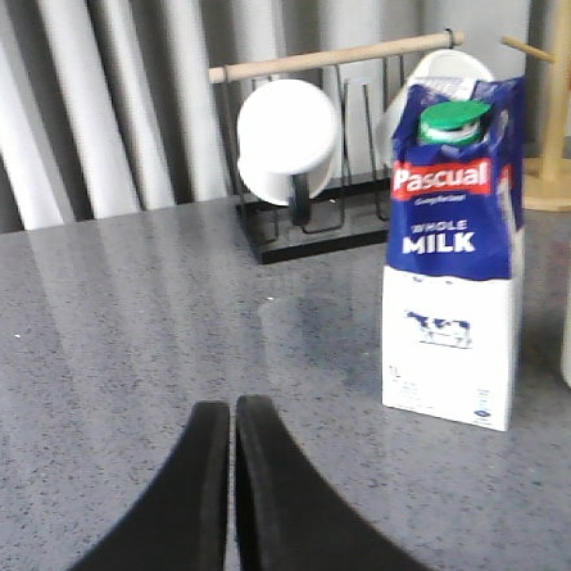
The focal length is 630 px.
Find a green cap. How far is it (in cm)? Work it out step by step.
Position in the image: (451, 122)
Edge pixels: (420, 122), (479, 122)
Size in pixels = 479 - 420 = 59 px
Actual size ≈ 2.9 cm
Distance = focal length * actual size / size in pixels = 630 * 2.9 / 59 = 31.0 cm
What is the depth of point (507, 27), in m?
0.73
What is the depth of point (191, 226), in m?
0.73
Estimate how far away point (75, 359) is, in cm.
51.4
